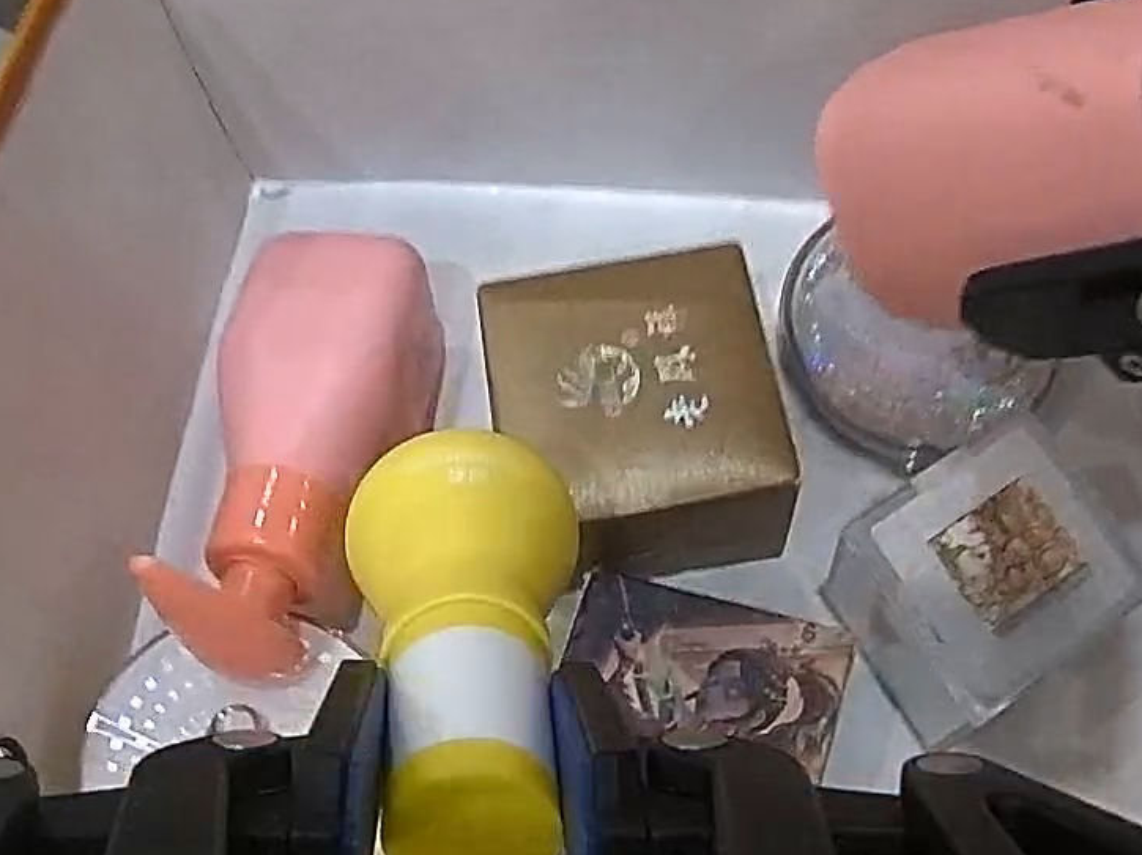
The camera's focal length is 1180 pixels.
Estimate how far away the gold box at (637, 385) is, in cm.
24.9
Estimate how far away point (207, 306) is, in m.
0.30
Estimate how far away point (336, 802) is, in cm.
10.7
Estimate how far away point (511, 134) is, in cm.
29.1
